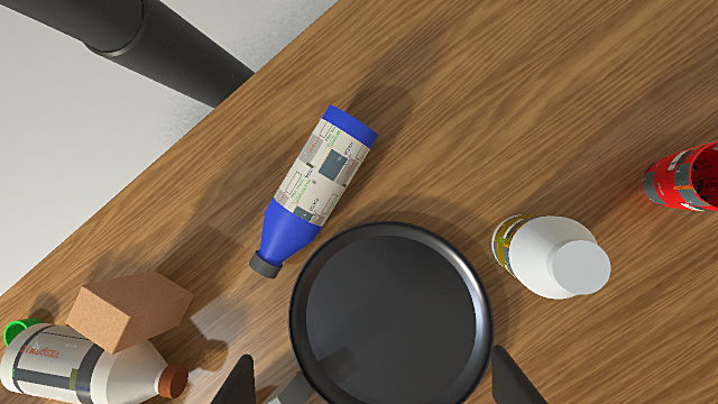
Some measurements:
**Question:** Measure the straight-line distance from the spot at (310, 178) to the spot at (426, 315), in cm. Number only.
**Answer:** 17.1

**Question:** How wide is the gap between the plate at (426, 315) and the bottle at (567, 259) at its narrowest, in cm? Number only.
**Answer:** 2.1

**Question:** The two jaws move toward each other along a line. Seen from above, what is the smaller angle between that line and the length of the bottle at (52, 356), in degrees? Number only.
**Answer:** 7

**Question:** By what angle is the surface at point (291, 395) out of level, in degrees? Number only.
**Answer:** 90

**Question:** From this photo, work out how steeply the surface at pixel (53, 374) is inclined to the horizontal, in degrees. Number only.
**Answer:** 6

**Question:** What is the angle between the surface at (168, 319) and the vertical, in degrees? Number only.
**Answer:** 0

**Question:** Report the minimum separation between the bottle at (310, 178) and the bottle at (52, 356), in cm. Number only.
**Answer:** 12.6

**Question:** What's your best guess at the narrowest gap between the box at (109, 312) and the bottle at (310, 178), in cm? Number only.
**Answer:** 8.7

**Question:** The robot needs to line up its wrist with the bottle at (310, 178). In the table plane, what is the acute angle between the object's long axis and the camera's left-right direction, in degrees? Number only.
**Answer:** 57

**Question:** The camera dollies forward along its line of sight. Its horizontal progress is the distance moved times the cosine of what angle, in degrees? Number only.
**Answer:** 79

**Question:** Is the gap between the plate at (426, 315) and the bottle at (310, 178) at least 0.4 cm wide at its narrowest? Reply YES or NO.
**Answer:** YES

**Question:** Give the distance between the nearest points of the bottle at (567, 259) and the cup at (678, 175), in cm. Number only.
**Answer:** 8.3

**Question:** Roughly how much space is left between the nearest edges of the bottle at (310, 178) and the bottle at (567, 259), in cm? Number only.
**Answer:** 13.8

